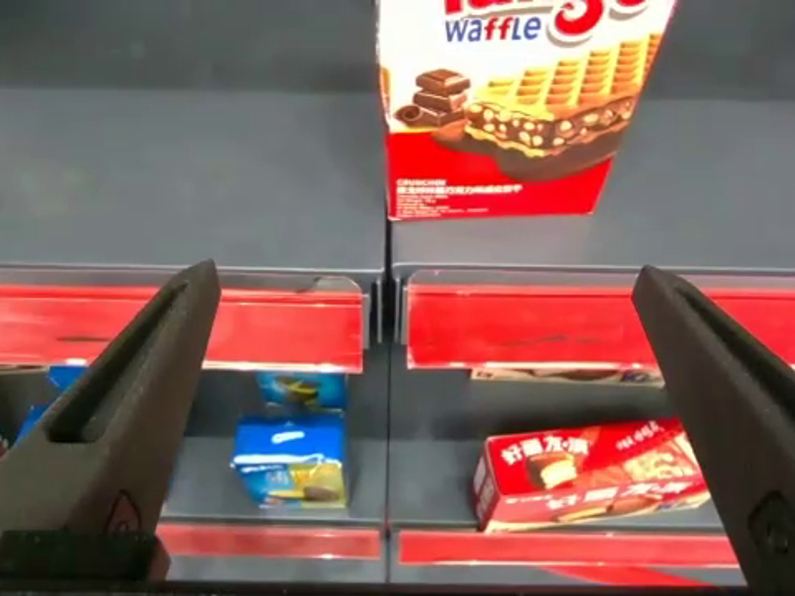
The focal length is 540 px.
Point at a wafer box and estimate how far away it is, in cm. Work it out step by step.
Location: (519, 100)
Edge pixels: (383, 110), (635, 110)
Span in the image = 635 - 383 = 252 px
True span ≈ 9.7 cm
Distance from the camera = focal length · true span / span in the image = 540 · 9.7 / 252 = 20.8 cm
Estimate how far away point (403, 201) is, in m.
0.240
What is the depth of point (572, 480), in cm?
47.5
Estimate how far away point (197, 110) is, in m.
0.305
